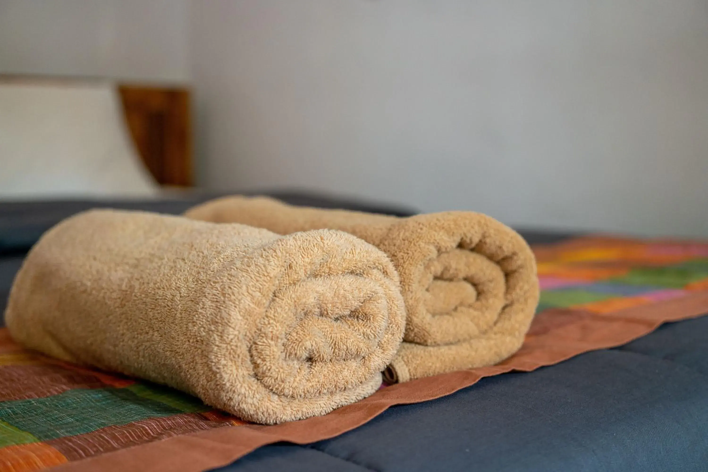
The estimated depth of the terry cloth towel at 215,309 from the camera is 83.3 cm.
The Euclidean distance from pixel 279,379 to the terry cloth towel at 215,309 measures 7.1 cm.
Pixel 370,269 has a depth from the camera of 89.4 cm.
From the viewpoint of this photo, pixel 248,294 is 83.1 cm away.
The image puts pixel 271,375 at a depth of 83.5 cm.
